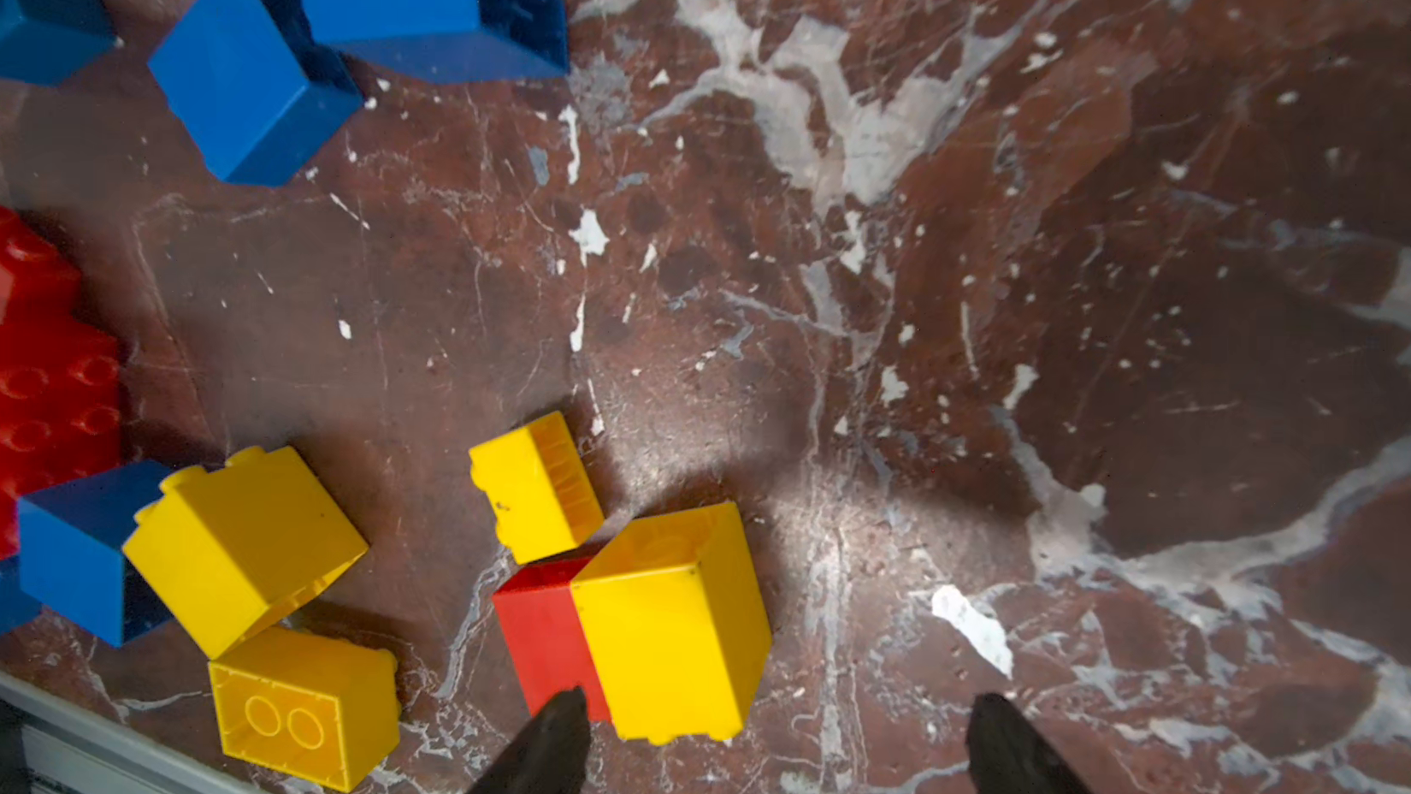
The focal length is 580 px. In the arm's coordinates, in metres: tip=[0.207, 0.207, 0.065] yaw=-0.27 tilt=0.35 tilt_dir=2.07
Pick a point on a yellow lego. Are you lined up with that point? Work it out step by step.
Yellow lego: pixel (672, 626)
Where the gripper would land: (820, 545)
Error right in the picture ≈ -0.028 m
Error up in the picture ≈ -0.006 m
Picture right, in the arm's axes = (cos(yaw), sin(yaw)) = (cos(-0.27), sin(-0.27)) = (0.964, -0.267)
Picture up, in the arm's axes = (-sin(yaw), cos(yaw)) = (0.267, 0.964)
Move = error right · picture right + error up · picture up = -0.028 · (0.964, -0.267) + (-0.006) · (0.267, 0.964) = (-0.029, 0.002) m
Goal = tip + move = (0.207, 0.207) + (-0.029, 0.002) = (0.178, 0.209) m
Length of the move = √((-0.029)² + 0.002²) = 0.029 m
Lined up (within 0.02 m)? 0.029 ≥ 0.02, so no
